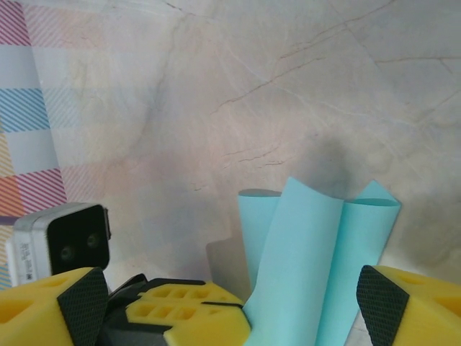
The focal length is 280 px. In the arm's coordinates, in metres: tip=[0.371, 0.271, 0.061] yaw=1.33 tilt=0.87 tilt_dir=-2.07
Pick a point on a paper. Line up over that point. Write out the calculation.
Paper: pixel (298, 262)
Spot straight below the gripper: (296, 245)
Error right in the image ≈ 0.002 m
Error up in the image ≈ -0.008 m
Image right, in the arm's axes = (cos(yaw), sin(yaw)) = (cos(1.33), sin(1.33)) = (0.238, 0.971)
Image up, in the arm's axes = (-sin(yaw), cos(yaw)) = (-0.971, 0.238)
Move = error right · image right + error up · image up = 0.002 · (0.238, 0.971) + (-0.008) · (-0.971, 0.238) = (0.008, 0.000) m
Target = tip + move = (0.371, 0.271) + (0.008, 0.000) = (0.379, 0.271) m
Length of the move = √(0.008² + 0.000²) = 0.008 m
Already lined up (within 0.02 m)? 0.008 < 0.02, so yes
